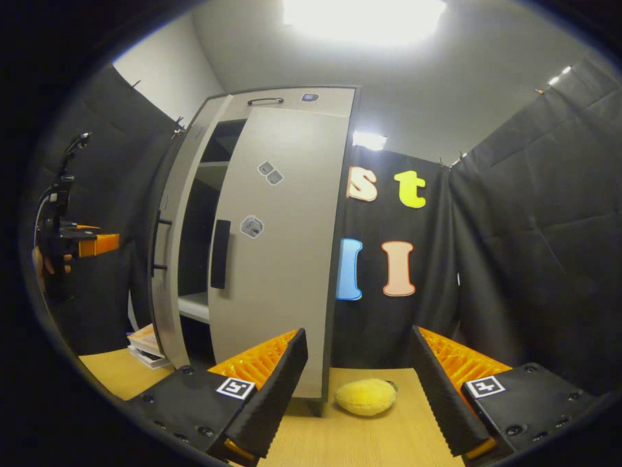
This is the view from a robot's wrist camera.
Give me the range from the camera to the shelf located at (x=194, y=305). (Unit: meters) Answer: 0.604 meters
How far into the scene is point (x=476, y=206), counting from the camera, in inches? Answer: 32.2 inches
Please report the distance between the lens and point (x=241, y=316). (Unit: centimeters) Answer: 41.9 centimeters
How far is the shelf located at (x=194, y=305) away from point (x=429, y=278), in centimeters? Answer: 101.5 centimeters
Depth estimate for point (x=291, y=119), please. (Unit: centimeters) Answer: 44.9 centimeters
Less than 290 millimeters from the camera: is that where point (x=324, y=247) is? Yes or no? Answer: no
